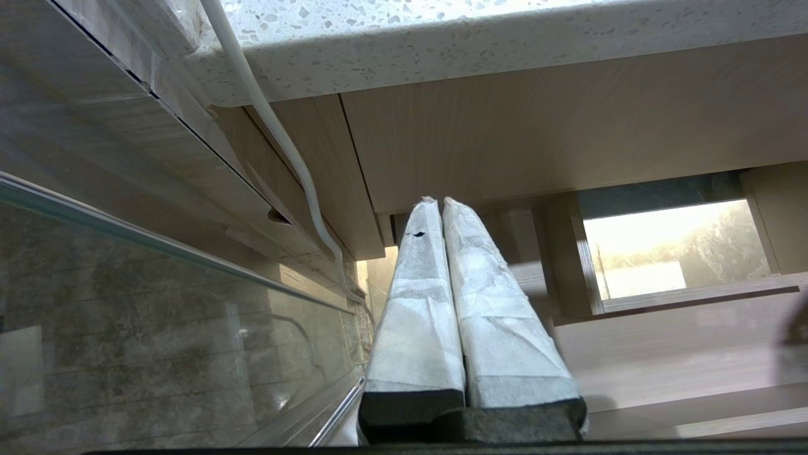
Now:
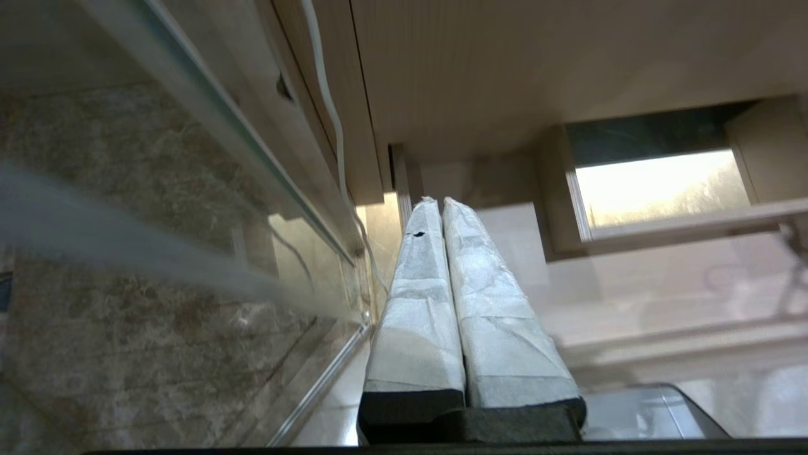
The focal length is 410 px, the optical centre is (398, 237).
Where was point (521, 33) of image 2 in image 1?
[537, 146]
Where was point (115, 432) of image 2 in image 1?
out of view
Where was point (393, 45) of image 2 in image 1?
[398, 162]
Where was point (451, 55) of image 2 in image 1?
[460, 165]
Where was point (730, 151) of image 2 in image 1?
[744, 200]
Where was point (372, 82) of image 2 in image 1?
[375, 186]
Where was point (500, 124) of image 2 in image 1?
[509, 201]
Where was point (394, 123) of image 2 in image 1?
[397, 208]
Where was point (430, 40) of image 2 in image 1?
[439, 156]
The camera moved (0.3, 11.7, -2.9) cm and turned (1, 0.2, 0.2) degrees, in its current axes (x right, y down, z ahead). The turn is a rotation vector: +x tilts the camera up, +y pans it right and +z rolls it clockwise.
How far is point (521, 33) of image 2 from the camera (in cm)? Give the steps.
Same point in image 1: (537, 146)
Lens distortion: small
Without the rotation = (537, 146) rotated by (-1, -0.2, -0.2) degrees = (535, 153)
Disparity in y = 153 - 33 = 120 px
Pixels from centre = 153 - 237 = -84 px
Depth = (focal length × move down - pixels from centre × move ahead) / disparity = (410 × 11.7 - (-84) × (-2.9)) / 120 = (4797 - 243.6) / 120 = 4553.4 / 120 = 37.9 cm
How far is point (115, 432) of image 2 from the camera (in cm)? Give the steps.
Same point in image 1: out of view, so can't triangulate
Estimated depth ≈ 86.2 cm
